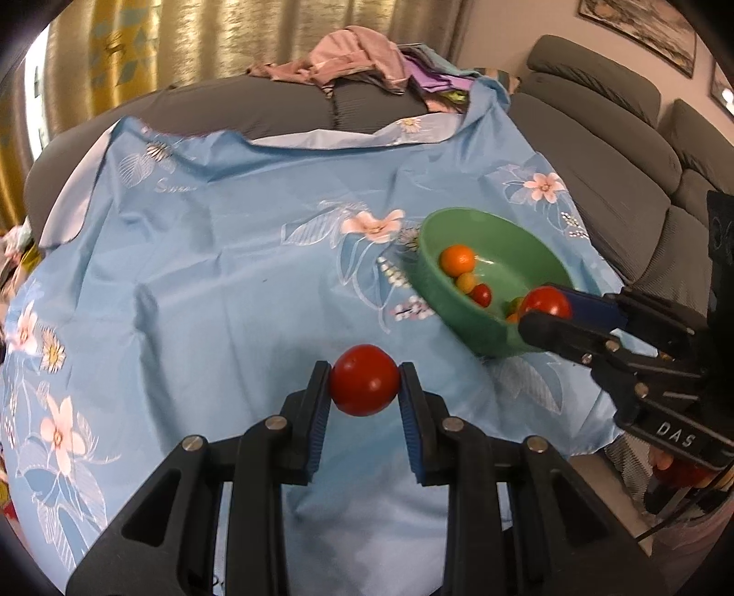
### Which is farther from the spot the photo was taken from, the red tomato at (365,377) or the green bowl? Use a full sentence.
For the red tomato at (365,377) versus the green bowl, the deeper object is the green bowl.

### Could you estimate how far the blue flowered cloth is from the camera? Use a full sentence.
Relative to the camera, the blue flowered cloth sits at a depth of 285 mm.

### Not the length, the width: how wide is the red tomato at (365,377)? Use a full sentence.
The red tomato at (365,377) has a width of 29 mm.

